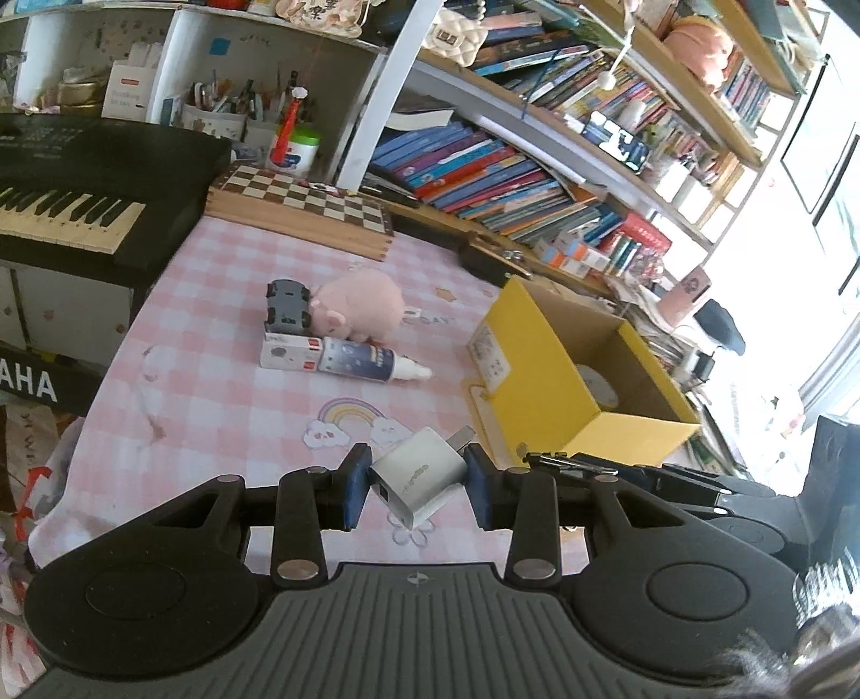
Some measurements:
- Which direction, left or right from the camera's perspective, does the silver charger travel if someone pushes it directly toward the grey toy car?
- left
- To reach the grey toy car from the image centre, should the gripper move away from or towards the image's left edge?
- towards
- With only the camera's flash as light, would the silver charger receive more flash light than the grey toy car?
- yes
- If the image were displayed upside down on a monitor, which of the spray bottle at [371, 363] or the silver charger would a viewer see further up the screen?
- the silver charger
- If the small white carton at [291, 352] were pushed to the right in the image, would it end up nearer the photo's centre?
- yes
